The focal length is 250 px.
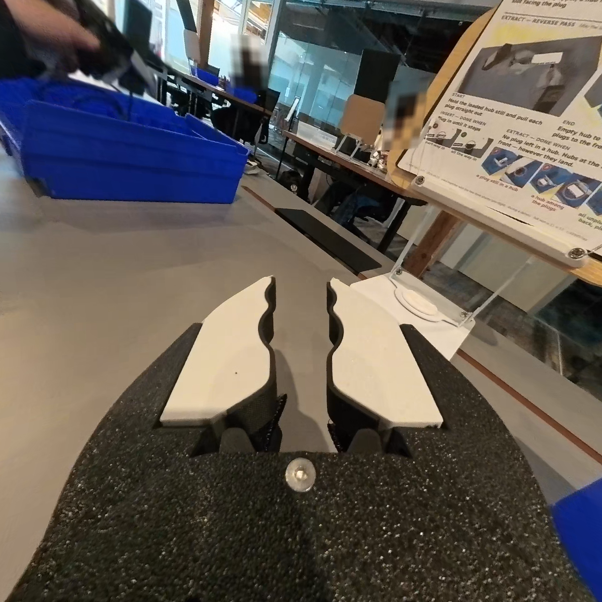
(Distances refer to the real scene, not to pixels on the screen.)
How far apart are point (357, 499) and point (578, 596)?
0.112ft

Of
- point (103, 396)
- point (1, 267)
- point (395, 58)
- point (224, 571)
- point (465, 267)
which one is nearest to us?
point (224, 571)

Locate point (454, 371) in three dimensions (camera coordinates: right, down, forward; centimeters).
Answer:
(4.5, 2.1, 7.4)

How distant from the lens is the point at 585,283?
2686 mm

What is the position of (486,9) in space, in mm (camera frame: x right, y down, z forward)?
(1958, -3082, 2671)

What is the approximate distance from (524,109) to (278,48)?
6.255 metres

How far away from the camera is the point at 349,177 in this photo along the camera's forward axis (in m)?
1.802

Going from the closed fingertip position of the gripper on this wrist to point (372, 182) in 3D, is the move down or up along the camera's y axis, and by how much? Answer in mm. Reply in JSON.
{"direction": "up", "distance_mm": 805}

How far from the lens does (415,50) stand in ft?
11.206

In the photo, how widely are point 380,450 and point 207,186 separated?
47.3 centimetres

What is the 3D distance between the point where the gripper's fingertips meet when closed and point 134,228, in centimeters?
28.2

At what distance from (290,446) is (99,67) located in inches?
19.51

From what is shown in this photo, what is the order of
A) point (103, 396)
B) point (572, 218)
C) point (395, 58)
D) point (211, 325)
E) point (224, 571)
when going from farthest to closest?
1. point (395, 58)
2. point (572, 218)
3. point (103, 396)
4. point (211, 325)
5. point (224, 571)

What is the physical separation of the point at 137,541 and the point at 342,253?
48.6cm

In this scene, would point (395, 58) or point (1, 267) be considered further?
point (395, 58)

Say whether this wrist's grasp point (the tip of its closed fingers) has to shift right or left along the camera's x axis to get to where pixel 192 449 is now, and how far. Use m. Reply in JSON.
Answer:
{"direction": "left", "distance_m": 0.024}

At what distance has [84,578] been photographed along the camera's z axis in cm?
3.7

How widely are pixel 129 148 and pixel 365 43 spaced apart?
5.143 metres

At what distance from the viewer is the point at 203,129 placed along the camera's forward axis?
1.650 ft

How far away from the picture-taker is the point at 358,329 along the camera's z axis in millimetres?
91

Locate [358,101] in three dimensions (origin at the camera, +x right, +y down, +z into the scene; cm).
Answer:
(39.9, -138.1, 175.0)

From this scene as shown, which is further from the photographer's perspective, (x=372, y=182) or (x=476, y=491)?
(x=372, y=182)

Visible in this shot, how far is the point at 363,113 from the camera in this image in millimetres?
1756

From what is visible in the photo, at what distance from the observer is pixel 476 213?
1.017ft

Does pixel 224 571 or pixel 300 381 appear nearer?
pixel 224 571

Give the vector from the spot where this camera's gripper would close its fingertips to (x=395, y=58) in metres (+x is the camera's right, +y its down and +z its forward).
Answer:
(0.564, -1.430, 1.360)

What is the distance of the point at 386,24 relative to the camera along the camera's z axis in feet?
11.581
